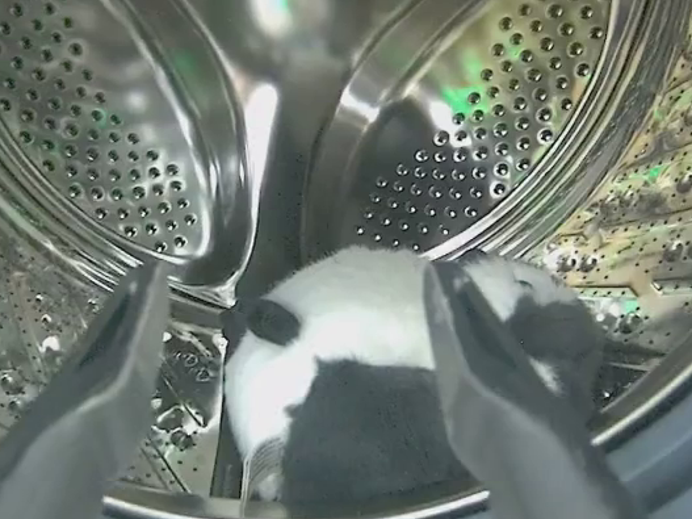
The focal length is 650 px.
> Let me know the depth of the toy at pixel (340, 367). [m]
0.290 meters
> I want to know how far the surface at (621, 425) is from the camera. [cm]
22.0 centimeters
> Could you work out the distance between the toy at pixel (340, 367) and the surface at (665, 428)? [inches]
5.2 inches
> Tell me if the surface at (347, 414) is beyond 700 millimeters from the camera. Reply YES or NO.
NO
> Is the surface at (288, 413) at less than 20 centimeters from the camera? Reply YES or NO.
NO
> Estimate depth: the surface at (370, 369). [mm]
289 millimeters
